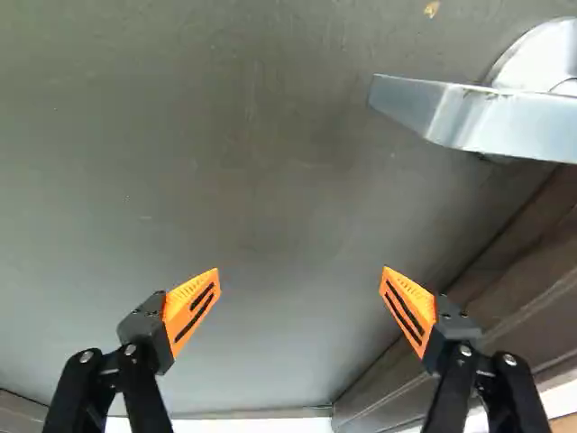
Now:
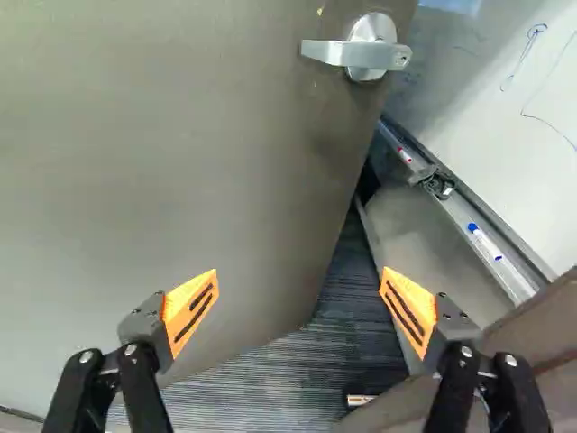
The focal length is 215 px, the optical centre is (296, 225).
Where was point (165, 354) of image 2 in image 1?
on the gripper
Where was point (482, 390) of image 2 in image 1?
on the gripper
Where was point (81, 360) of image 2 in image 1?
on the gripper
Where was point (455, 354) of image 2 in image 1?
on the gripper
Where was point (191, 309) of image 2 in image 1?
on the gripper
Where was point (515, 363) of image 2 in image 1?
on the gripper
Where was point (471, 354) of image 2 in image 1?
on the gripper
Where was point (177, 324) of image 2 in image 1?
on the gripper
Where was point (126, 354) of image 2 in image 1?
on the gripper
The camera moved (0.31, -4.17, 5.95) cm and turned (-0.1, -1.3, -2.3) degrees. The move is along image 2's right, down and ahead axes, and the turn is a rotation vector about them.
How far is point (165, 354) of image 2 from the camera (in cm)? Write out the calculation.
Match in image 1: it moves with the camera, so can't triangulate
Depth by eye ≈ 11.6 cm
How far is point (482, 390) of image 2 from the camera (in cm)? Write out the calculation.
Match in image 1: it moves with the camera, so can't triangulate
Depth by eye ≈ 10.3 cm
